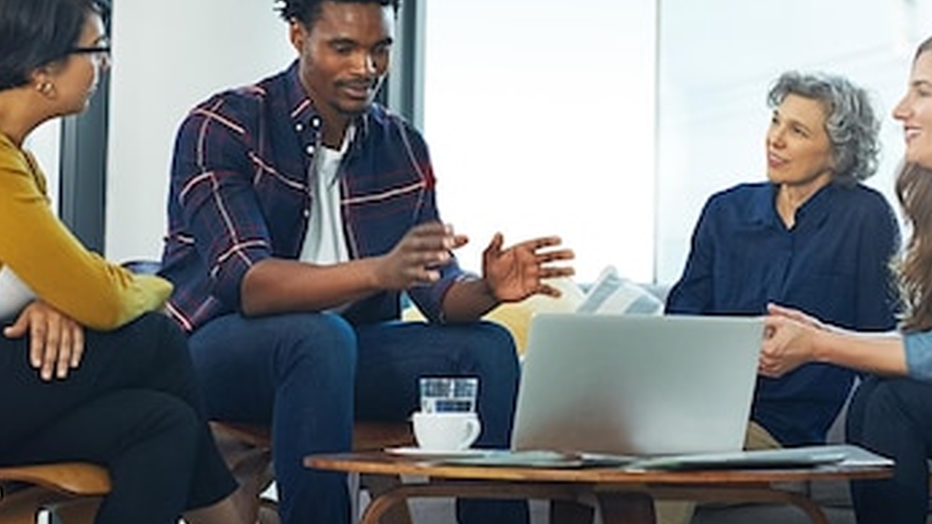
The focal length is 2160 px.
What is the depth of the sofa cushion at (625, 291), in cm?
467.8
